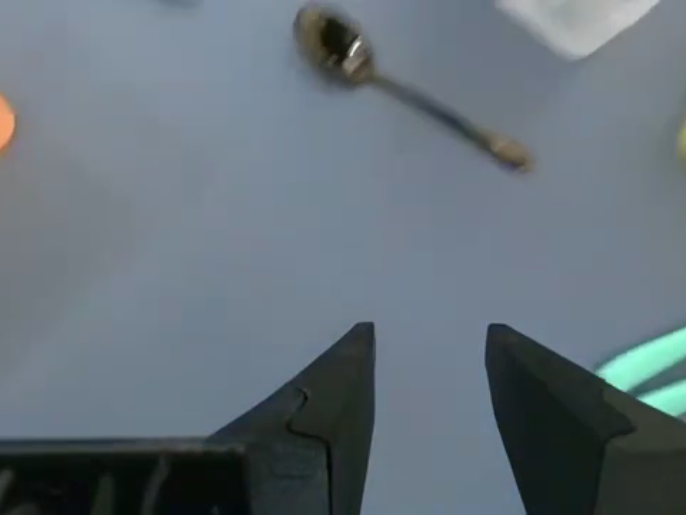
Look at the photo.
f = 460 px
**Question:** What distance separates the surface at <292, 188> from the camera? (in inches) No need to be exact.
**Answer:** 11 in

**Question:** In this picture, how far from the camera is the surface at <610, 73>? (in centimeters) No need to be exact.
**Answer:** 31 cm

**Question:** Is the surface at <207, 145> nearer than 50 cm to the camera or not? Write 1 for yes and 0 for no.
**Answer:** 1

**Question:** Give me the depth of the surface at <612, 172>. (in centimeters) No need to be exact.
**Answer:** 29 cm

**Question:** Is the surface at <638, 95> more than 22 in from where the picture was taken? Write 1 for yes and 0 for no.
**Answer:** 0

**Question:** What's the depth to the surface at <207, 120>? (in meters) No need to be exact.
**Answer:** 0.29 m

